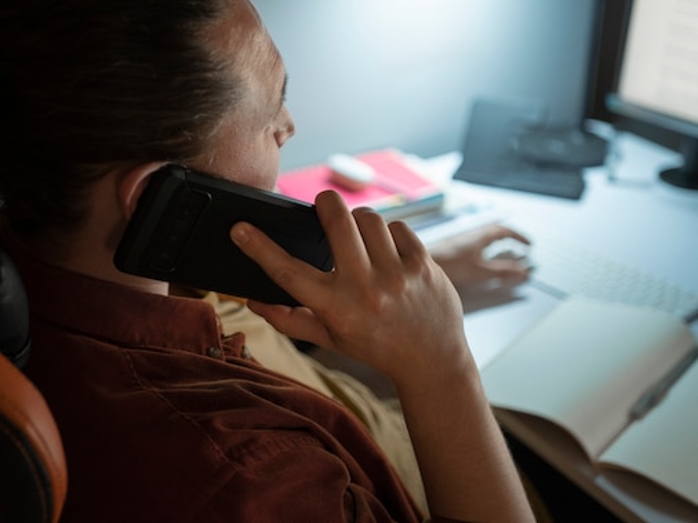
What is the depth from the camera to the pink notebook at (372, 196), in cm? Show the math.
Edges: (277, 184), (443, 203)
Actual span across the line of sight ≈ 28.4 cm
Apparent span = √((443 - 277)² + (203 - 184)²) = 167 px
Focal length ≈ 790 px
Depth = focal length · actual span / apparent span = 790 · 28.4 / 167 = 134.3 cm
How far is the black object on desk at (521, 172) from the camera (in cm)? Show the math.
Edges: (463, 142), (590, 164)
Actual span across the line of sight ≈ 24.5 cm
Apparent span = √((590 - 463)² + (164 - 142)²) = 129 px
Depth = focal length · actual span / apparent span = 790 · 24.5 / 129 = 150.0 cm
